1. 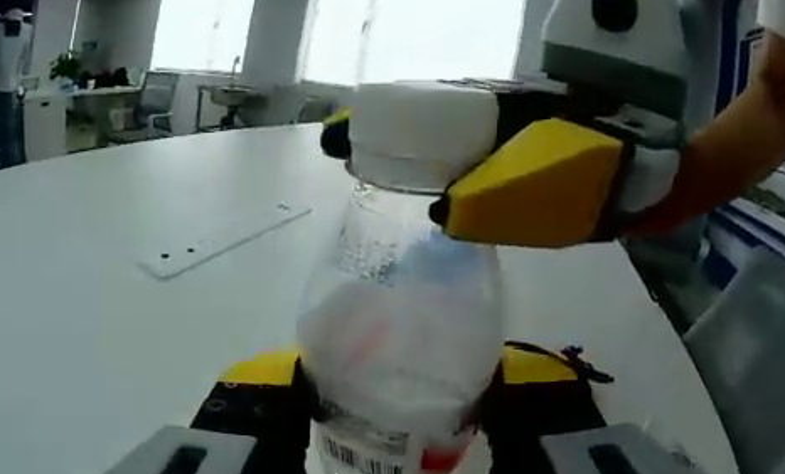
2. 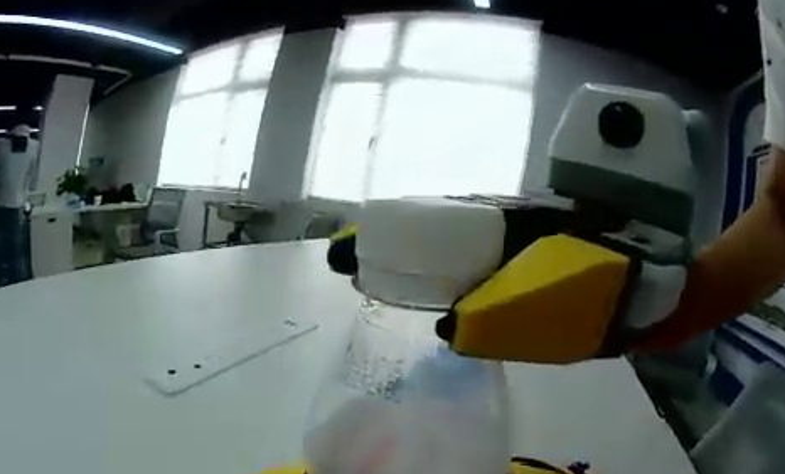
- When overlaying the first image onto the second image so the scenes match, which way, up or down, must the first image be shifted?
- down
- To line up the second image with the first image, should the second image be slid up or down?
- up
